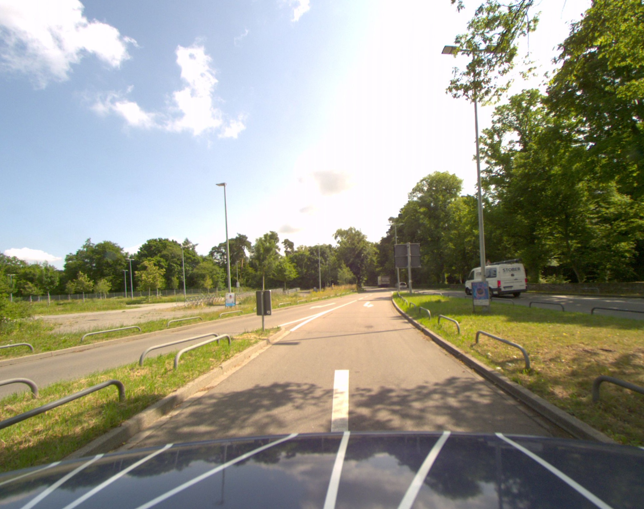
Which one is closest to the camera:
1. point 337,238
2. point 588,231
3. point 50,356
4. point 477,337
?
point 477,337

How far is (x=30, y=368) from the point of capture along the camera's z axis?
763cm

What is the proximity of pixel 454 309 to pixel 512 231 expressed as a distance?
77.7 feet

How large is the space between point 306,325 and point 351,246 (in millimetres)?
53504

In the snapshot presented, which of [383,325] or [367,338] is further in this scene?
[383,325]

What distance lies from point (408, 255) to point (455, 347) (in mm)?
20674

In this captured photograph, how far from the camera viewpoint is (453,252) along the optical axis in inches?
1863

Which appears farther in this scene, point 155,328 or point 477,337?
point 155,328

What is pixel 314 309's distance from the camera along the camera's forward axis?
63.0 ft

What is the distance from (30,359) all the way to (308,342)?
7.35 m

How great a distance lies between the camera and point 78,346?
31.7 feet

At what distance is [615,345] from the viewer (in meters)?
5.19

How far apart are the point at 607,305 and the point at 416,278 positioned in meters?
61.2

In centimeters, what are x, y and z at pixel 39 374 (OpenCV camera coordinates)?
(-614, 266, 686)

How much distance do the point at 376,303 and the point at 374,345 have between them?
574 inches

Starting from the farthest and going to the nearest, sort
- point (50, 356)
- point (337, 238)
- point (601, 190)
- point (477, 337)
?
point (337, 238)
point (601, 190)
point (50, 356)
point (477, 337)

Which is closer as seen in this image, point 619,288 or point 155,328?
point 155,328

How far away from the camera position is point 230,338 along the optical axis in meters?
9.60

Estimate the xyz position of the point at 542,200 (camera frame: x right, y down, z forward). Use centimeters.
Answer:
(1833, -451, 2349)

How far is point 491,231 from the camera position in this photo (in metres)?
32.7

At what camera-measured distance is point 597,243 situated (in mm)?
20839

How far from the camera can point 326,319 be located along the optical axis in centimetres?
1321

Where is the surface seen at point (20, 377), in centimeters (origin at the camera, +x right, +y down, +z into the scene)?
(-643, 267, 675)
